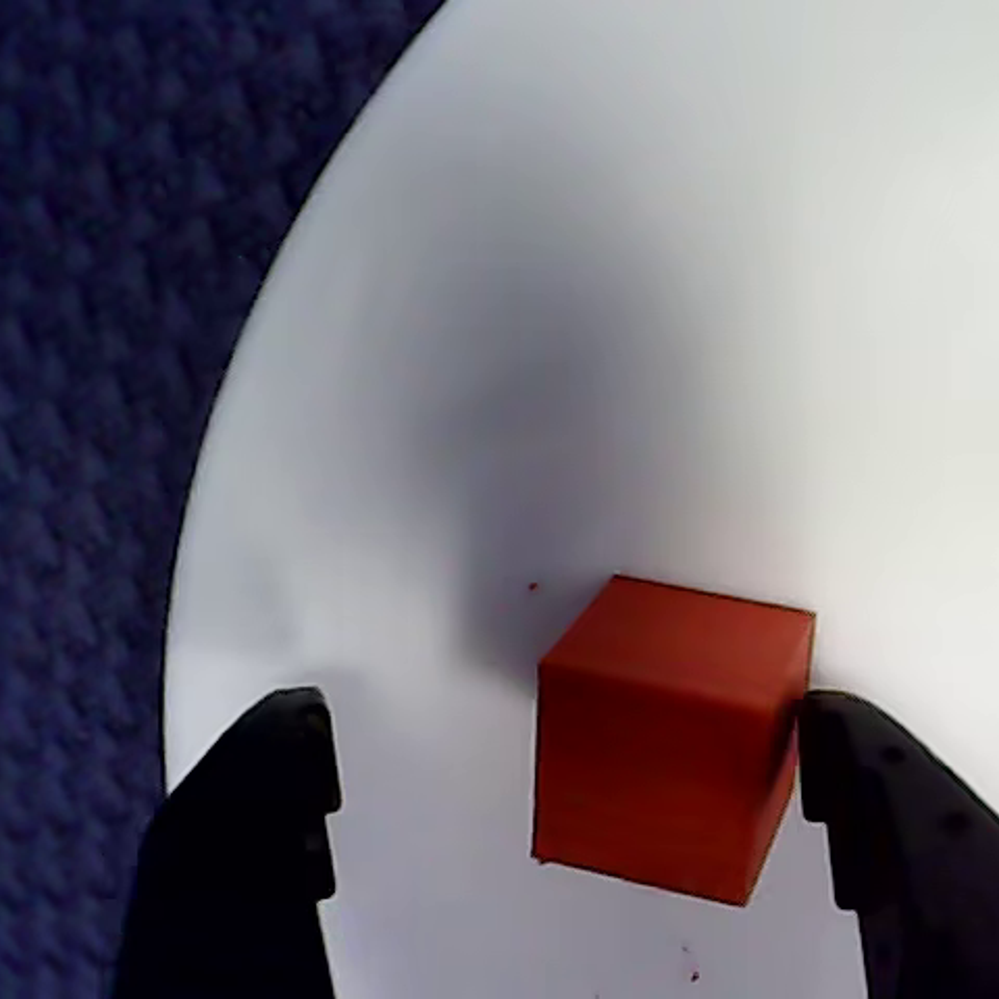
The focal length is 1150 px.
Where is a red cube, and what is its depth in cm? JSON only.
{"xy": [669, 692], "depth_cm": 10.8}
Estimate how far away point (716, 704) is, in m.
0.107
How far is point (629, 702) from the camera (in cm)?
10.9
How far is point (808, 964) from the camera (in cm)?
14.2
